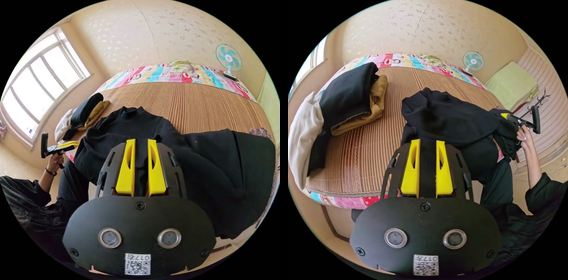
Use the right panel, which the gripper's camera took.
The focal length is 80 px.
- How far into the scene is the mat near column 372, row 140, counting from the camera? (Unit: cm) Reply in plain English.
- The distance from the camera to the mat near column 372, row 140 is 22.2 cm.
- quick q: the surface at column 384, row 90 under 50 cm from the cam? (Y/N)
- Y.
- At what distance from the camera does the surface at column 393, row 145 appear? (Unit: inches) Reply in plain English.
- The range from the camera to the surface at column 393, row 145 is 9.2 in.
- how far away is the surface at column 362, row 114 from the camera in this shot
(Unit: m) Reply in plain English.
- The surface at column 362, row 114 appears at a camera distance of 0.195 m.
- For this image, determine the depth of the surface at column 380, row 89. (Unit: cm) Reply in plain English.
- In camera coordinates, the surface at column 380, row 89 has a depth of 23.9 cm.
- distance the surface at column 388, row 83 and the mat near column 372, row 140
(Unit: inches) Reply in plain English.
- The estimated distance from the mat near column 372, row 140 to the surface at column 388, row 83 is 14.5 in.
